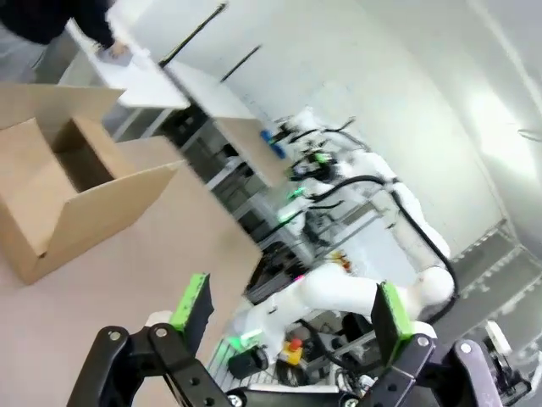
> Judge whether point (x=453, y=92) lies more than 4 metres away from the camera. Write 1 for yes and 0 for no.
0
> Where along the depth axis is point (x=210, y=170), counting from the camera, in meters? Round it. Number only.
3.2
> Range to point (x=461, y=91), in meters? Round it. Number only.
2.3
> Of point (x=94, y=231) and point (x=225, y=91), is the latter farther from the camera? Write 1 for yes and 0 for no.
1
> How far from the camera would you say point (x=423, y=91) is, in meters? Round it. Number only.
2.8
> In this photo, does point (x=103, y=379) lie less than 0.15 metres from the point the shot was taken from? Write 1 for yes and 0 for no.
1
